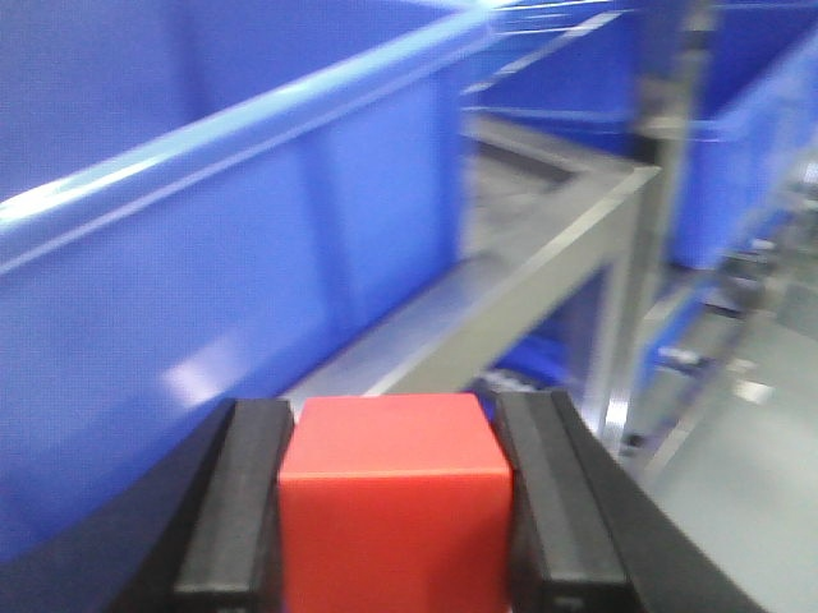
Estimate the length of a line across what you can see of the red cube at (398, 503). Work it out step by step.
Actual span ≈ 3.3 cm
Opposite edges: (280, 503), (511, 503)
Span in the image = 511 − 280 = 231 px
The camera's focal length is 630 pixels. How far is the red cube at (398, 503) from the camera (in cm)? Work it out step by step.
Distance from the camera = focal length × actual span ÷ span in the image = 630 × 3.3 ÷ 231 = 9.0 cm
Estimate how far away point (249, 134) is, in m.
0.253
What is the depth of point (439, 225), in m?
0.386
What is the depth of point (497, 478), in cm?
8.9
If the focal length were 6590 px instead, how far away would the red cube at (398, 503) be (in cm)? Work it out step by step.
Distance from the camera = focal length × actual span ÷ span in the image = 6590 × 3.3 ÷ 231 = 94.1 cm
